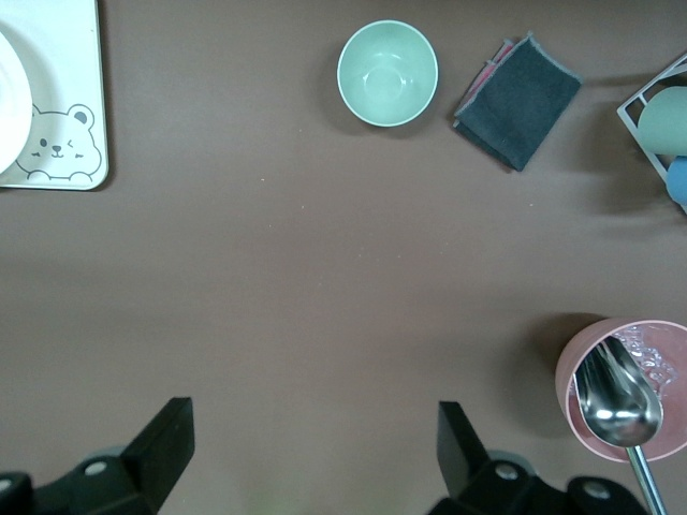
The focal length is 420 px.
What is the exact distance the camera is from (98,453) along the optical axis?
0.636 meters

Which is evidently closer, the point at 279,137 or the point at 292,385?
the point at 279,137

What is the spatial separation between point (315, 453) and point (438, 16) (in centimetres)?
64.6

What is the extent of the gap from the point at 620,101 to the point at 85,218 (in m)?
0.748

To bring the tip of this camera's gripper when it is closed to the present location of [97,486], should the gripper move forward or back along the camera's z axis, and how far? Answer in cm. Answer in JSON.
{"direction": "back", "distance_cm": 6.5}

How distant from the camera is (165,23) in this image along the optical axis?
0.531 metres

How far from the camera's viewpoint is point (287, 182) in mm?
568

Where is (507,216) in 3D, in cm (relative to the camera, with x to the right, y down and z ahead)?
(22.4, -6.0, 57.8)

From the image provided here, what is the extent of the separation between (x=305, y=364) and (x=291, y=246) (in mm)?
177

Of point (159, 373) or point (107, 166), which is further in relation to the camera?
point (159, 373)

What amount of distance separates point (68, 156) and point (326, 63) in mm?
369

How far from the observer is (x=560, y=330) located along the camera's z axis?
607 millimetres

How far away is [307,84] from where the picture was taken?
0.545m

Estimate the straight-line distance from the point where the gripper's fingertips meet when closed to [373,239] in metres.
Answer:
0.430

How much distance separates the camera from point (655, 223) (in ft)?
1.906

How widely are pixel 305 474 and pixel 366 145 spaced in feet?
1.660

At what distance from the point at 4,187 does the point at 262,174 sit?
35.4 cm

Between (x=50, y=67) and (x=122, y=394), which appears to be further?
(x=122, y=394)

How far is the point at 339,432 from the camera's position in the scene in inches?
24.94

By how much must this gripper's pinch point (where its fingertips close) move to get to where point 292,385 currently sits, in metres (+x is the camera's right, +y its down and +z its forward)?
(-0.070, 0.129, 0.456)

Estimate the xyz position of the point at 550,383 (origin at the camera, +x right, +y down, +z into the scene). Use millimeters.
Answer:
(307, 187, 622)

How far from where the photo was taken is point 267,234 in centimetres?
58.0

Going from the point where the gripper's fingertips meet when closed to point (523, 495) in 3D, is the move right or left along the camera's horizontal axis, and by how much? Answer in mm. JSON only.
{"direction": "right", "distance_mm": 52}

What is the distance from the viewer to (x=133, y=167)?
1.845 ft

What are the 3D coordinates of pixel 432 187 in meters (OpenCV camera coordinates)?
(0.118, -0.099, 0.570)
